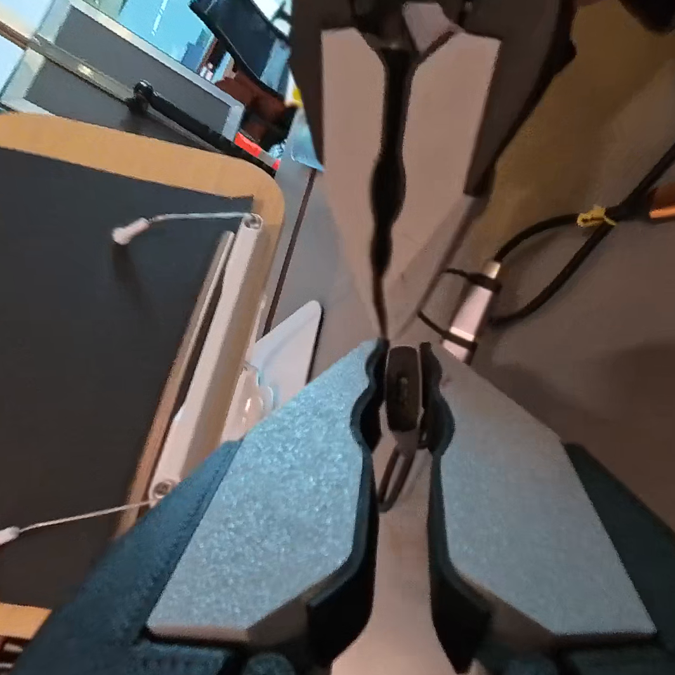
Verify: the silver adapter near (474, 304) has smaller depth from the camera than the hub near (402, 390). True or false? false
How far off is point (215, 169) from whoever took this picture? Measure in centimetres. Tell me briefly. Point (215, 169) appears at a camera distance of 42.4 cm.
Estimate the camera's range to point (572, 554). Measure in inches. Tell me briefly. From where the picture was taken, point (572, 554) is about 2.6 in away.
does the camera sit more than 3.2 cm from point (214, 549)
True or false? true
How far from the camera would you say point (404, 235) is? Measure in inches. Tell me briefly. Point (404, 235) has a depth from the camera of 6.9 in.
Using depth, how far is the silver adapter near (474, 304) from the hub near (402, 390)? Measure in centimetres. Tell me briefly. Between the silver adapter near (474, 304) and the hub near (402, 390), the distance is 11.9 cm.
